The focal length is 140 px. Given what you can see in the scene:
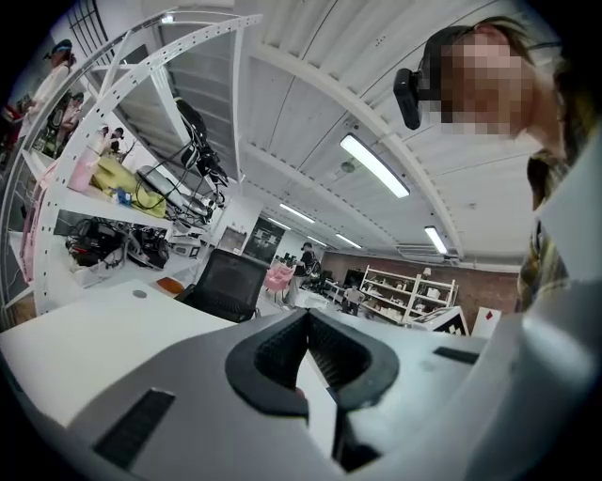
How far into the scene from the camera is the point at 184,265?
3.943ft

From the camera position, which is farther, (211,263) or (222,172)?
(222,172)

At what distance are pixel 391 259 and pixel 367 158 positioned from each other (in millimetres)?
4106

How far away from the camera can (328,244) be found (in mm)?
4928

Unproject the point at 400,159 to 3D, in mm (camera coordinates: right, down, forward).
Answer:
(1152, -933, 1379)

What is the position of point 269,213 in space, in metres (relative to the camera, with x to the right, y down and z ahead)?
(-1.100, -0.757, 4.474)

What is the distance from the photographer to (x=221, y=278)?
0.979 metres

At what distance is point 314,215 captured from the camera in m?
4.554

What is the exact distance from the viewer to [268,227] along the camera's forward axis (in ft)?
14.685

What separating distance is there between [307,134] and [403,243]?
13.358 feet

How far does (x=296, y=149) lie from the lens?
227.2 centimetres

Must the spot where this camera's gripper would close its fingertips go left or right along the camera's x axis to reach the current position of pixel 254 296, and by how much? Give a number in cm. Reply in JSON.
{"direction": "left", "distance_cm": 39.7}

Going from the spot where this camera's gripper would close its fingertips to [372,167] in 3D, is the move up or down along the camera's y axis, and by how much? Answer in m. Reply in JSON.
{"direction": "up", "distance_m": 0.907}

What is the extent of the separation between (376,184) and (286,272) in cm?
265.2

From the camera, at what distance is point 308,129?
5.772 ft

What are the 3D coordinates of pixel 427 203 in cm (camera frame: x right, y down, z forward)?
(217.4, -59.4, 199.5)

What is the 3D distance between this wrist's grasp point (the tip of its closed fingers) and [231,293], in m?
1.096

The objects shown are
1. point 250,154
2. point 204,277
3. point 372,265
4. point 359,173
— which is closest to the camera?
point 204,277

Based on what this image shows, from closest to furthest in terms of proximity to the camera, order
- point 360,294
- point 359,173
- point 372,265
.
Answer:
1. point 359,173
2. point 360,294
3. point 372,265

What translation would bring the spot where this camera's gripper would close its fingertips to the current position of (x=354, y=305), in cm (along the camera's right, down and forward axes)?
(162.0, 217.0, 406.9)

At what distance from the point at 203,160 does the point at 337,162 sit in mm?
2081

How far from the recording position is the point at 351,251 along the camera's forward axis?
5.283 m

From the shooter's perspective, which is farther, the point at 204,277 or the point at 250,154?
the point at 250,154

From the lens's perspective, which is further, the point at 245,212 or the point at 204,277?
the point at 245,212

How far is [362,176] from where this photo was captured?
2.250 metres

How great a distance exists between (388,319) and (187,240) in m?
4.919

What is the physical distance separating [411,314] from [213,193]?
4733 mm
